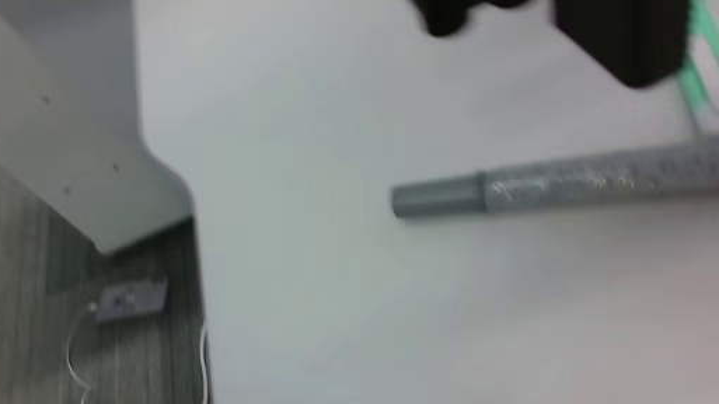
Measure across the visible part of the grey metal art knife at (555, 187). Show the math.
Physical span ≈ 1.6 cm
Edge pixels: (553, 159), (558, 208)
Apparent span = √((558 − 553)² + (208 − 159)²) = 49 px
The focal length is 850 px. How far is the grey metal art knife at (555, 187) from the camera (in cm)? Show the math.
Distance = focal length × physical span ÷ apparent span = 850 × 1.6 ÷ 49 = 27.8 cm
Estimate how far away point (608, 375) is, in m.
0.24
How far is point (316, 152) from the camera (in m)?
0.34
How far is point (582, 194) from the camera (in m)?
0.26
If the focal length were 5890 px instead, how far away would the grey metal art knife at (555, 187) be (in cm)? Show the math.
Distance = focal length × physical span ÷ apparent span = 5890 × 1.6 ÷ 49 = 192.3 cm
